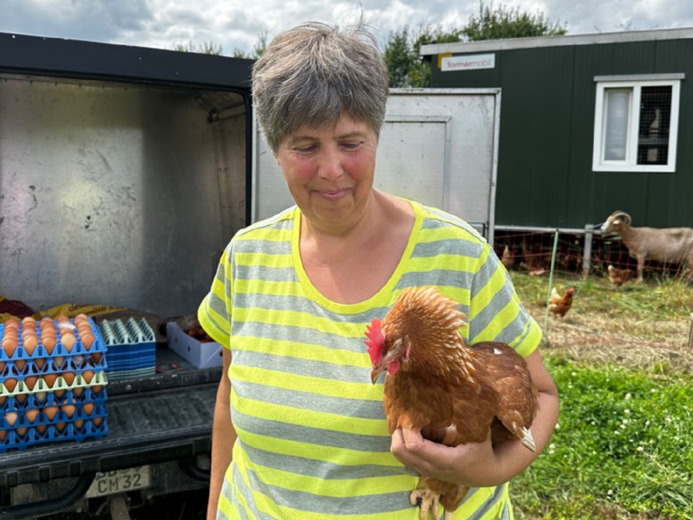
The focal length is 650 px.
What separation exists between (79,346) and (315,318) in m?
1.68

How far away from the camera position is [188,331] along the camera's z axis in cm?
440

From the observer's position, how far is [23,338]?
9.37ft

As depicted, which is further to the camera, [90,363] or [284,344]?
[90,363]

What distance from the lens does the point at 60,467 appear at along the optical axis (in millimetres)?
2587

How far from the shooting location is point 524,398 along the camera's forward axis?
4.92 ft

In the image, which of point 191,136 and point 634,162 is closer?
point 191,136

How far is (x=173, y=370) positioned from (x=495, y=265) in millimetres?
2773

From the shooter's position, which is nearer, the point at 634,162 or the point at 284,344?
the point at 284,344

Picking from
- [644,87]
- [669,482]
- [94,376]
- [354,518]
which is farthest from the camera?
[644,87]

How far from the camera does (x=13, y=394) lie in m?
2.60

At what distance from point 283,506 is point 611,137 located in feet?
39.3

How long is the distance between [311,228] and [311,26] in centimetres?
50

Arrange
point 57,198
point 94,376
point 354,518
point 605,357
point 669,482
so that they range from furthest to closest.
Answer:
point 605,357
point 57,198
point 669,482
point 94,376
point 354,518

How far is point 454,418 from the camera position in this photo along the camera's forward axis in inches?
56.7

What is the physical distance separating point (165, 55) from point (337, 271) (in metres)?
2.00

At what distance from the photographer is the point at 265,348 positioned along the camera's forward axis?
62.6 inches

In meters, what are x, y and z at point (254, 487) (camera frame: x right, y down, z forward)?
(-0.23, 0.57, 1.63)

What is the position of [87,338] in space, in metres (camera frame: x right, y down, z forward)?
(-1.15, 0.35, 2.88)

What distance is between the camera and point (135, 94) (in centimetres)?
523

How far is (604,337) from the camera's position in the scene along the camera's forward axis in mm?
7343

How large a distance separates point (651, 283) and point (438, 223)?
10729 mm

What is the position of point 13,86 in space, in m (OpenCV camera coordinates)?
(-2.45, -1.28, 4.77)
